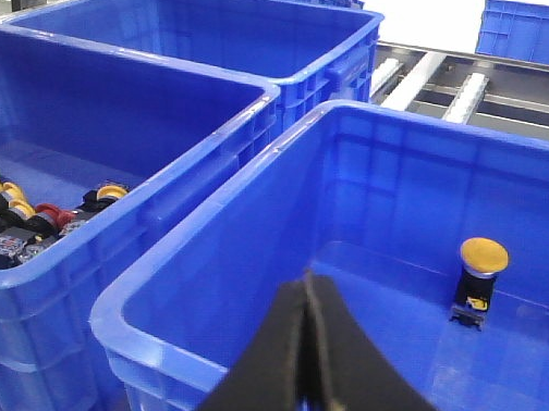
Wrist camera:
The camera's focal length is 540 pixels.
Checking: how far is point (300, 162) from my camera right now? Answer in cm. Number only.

45.0

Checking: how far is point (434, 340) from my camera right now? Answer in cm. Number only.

46.9

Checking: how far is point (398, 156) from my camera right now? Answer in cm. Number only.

48.6

